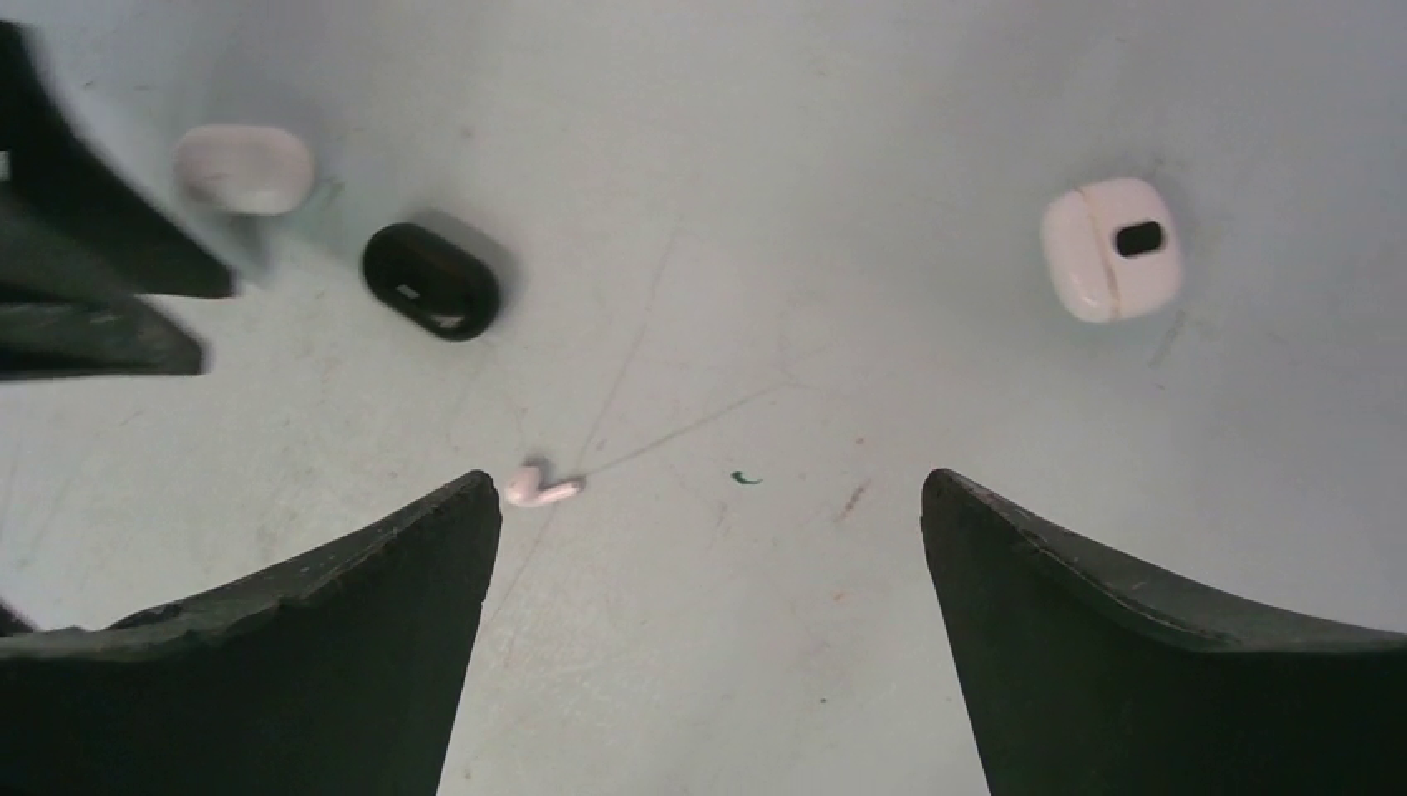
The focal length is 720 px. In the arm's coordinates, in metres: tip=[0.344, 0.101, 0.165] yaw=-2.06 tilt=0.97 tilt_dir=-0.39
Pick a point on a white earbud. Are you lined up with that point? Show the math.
White earbud: pixel (525, 493)
Going straight down, the gripper lands at: (767, 468)
Offset right in the picture ≈ -0.105 m
Offset up in the picture ≈ -0.011 m
Picture right, in the arm's axes = (cos(yaw), sin(yaw)) = (cos(-2.06), sin(-2.06)) = (-0.470, -0.883)
Picture up, in the arm's axes = (-sin(yaw), cos(yaw)) = (0.883, -0.470)
Move = offset right * picture right + offset up * picture up = -0.105 * (-0.470, -0.883) + (-0.011) * (0.883, -0.470) = (0.040, 0.098) m
New position = tip + move = (0.344, 0.101) + (0.040, 0.098) = (0.384, 0.199) m
Length of the move = sqrt(0.040^2 + 0.098^2) = 0.106 m
Lined up (within 0.02 m)? 0.106 >= 0.02, so no
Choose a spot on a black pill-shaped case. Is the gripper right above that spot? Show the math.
Black pill-shaped case: pixel (427, 277)
Going straight down, the gripper lands at: (767, 468)
Offset right in the picture ≈ -0.143 m
Offset up in the picture ≈ 0.083 m
Picture right, in the arm's axes = (cos(yaw), sin(yaw)) = (cos(-2.06), sin(-2.06)) = (-0.470, -0.883)
Picture up, in the arm's axes = (-sin(yaw), cos(yaw)) = (0.883, -0.470)
Move = offset right * picture right + offset up * picture up = -0.143 * (-0.470, -0.883) + 0.083 * (0.883, -0.470) = (0.140, 0.087) m
New position = tip + move = (0.344, 0.101) + (0.140, 0.087) = (0.484, 0.188) m
Length of the move = sqrt(0.140^2 + 0.087^2) = 0.165 m
Lined up (within 0.02 m)? 0.165 >= 0.02, so no
